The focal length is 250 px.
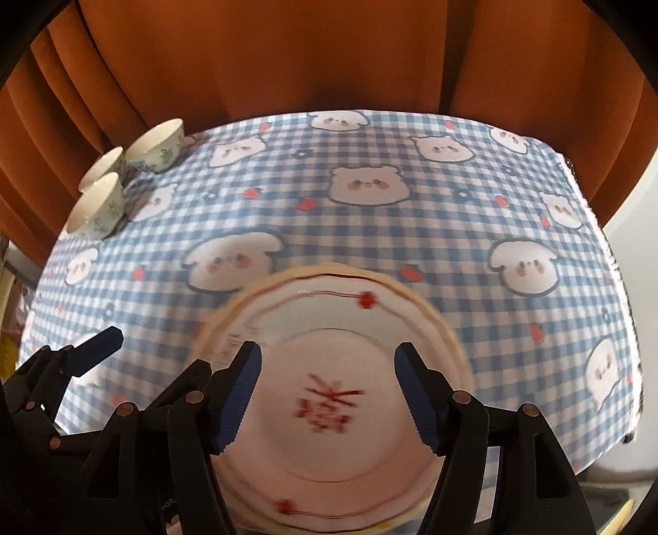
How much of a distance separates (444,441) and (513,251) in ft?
0.876

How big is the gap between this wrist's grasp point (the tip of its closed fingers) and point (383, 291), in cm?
6.3

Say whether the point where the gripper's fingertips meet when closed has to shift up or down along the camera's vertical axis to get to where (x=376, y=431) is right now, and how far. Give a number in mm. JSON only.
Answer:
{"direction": "down", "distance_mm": 66}

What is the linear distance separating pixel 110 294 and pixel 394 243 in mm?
368

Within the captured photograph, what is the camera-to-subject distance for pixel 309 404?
164 mm

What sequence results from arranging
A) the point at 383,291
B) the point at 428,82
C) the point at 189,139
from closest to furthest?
1. the point at 383,291
2. the point at 428,82
3. the point at 189,139

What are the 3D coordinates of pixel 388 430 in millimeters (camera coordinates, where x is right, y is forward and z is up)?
(42, 150, -102)

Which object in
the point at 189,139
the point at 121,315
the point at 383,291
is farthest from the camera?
the point at 189,139

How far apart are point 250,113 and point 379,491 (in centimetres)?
57.2

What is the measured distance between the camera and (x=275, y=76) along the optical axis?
1.085ft

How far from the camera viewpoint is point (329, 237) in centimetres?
26.1

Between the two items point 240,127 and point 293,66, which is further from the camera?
point 240,127

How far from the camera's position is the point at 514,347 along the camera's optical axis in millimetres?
190

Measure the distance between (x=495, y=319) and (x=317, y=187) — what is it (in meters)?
0.252

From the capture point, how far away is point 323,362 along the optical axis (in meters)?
0.176

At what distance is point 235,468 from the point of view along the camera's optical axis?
128 millimetres

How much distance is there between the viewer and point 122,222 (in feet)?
1.033

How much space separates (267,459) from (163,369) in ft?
0.467

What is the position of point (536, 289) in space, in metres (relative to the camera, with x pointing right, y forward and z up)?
(0.237, 0.214, -0.008)

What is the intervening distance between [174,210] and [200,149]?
0.532ft

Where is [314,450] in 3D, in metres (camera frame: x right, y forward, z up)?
(-0.008, 0.147, -0.116)

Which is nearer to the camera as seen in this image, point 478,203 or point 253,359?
point 253,359

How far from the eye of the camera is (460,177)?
0.985 ft

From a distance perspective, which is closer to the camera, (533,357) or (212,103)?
(533,357)

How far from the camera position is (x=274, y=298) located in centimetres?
17.6

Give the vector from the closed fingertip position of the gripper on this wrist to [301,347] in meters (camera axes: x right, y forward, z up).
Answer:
(-0.020, 0.053, -0.011)

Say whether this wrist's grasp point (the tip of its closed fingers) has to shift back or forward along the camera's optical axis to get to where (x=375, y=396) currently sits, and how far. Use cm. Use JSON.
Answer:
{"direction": "forward", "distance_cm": 3.3}
